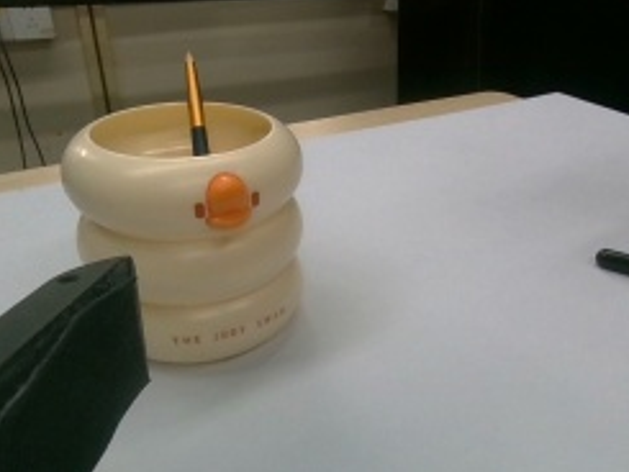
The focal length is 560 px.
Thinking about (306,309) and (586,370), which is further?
(306,309)

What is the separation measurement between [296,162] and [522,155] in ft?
1.044

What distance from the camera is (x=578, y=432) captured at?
223 mm

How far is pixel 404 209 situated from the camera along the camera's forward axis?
40.2 centimetres

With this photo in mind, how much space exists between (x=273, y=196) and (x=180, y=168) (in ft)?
0.130

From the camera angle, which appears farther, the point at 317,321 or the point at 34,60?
the point at 34,60

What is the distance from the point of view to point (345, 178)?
0.446m

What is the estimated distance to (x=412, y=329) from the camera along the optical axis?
28.2cm

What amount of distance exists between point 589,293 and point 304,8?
156.8cm

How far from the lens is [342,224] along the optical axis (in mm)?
381

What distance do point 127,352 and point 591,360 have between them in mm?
244

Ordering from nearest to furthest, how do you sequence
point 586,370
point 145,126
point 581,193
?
point 586,370
point 145,126
point 581,193

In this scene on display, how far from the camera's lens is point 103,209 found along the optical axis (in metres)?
0.222

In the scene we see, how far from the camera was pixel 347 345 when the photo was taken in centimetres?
27.2

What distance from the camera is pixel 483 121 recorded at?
1.894 feet

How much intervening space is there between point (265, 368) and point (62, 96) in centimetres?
135.5

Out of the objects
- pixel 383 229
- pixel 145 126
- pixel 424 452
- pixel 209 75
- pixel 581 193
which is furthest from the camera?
pixel 209 75

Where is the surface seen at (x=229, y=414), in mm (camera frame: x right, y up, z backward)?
(-35, -75, -235)

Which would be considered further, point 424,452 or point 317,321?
point 317,321

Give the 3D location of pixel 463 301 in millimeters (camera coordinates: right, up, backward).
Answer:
(82, -36, -302)

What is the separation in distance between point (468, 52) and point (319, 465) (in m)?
1.510

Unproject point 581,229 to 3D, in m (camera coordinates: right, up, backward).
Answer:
(0.185, 0.004, -0.373)

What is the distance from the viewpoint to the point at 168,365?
260mm
